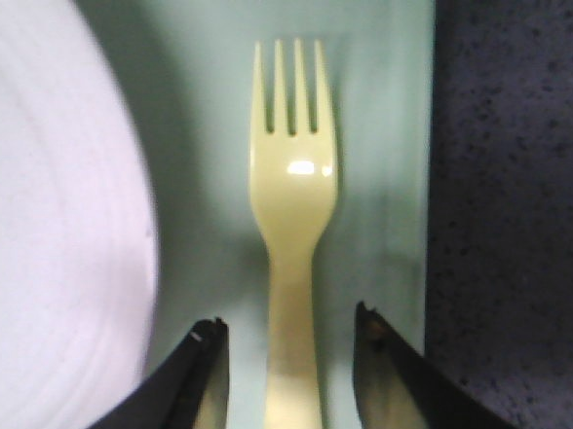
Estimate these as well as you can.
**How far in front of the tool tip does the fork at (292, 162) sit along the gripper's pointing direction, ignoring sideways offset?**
37 mm.

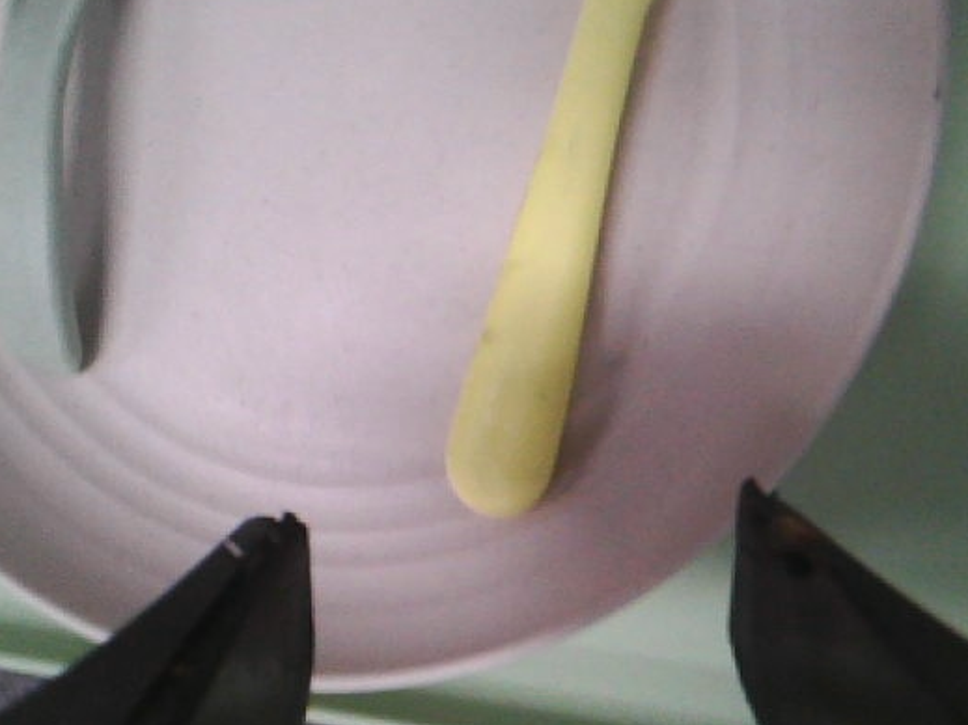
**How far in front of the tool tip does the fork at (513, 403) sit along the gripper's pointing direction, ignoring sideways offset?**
73 mm.

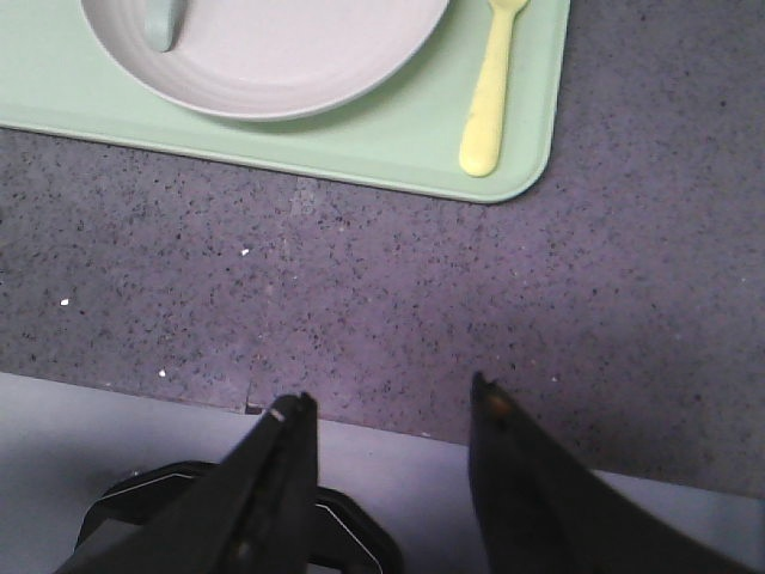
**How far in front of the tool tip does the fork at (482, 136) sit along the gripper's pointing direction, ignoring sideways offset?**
241 mm.

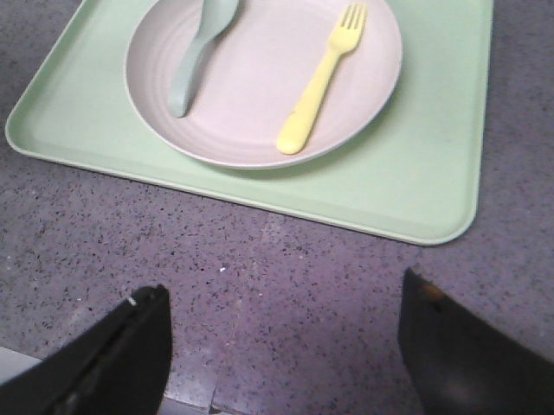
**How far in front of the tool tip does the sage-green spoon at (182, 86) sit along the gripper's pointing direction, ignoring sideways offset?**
267 mm.

